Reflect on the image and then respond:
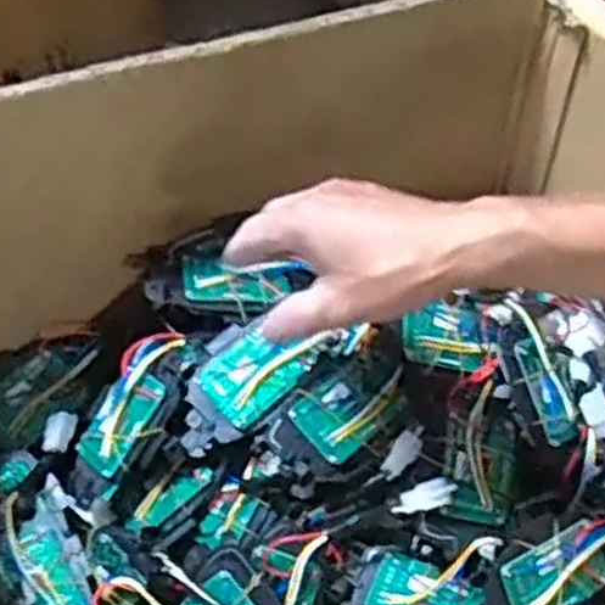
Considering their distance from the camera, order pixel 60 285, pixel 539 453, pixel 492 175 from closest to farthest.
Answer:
pixel 539 453
pixel 60 285
pixel 492 175

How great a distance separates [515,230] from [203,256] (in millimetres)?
336

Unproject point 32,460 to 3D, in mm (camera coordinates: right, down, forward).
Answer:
(-201, 121, 716)

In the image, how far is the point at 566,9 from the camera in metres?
0.685

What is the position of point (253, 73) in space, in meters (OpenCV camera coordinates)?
(-0.036, -0.176, 0.776)

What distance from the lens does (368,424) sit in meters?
0.640

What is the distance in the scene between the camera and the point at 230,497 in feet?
2.218

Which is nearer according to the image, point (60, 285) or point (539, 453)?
point (539, 453)

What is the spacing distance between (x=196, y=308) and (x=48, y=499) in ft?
0.580

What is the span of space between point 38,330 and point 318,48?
1.007 ft

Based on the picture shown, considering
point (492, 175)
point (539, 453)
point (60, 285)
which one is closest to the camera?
point (539, 453)

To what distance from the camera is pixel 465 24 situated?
720 mm

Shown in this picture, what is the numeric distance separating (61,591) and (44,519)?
5.9 cm

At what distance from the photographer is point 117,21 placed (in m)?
1.174

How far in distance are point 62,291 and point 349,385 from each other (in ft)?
0.808

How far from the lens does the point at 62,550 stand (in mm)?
657

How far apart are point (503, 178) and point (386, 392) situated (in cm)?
26.4

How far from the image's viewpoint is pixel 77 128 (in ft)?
2.331

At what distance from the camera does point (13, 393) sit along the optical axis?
2.429 ft

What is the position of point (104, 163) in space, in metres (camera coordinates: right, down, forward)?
(-0.143, -0.098, 0.727)

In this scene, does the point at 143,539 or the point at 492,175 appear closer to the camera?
the point at 143,539

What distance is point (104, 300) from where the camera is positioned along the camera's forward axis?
0.769m
